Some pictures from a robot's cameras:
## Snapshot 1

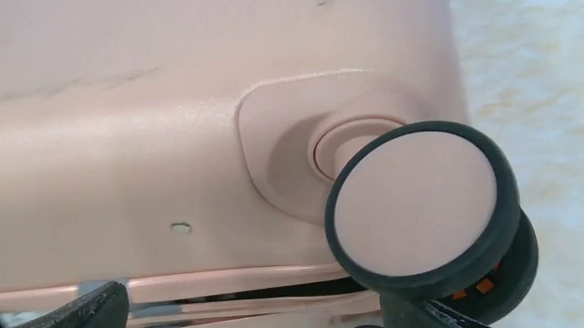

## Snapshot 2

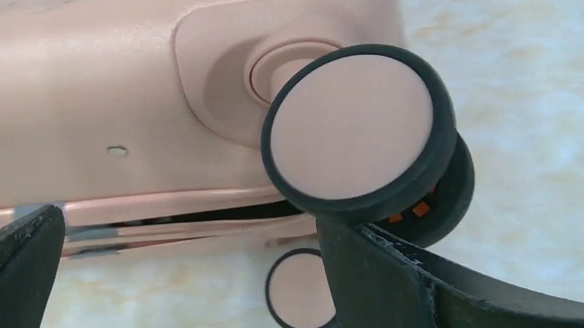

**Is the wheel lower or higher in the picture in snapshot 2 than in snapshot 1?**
higher

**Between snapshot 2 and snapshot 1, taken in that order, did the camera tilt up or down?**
up

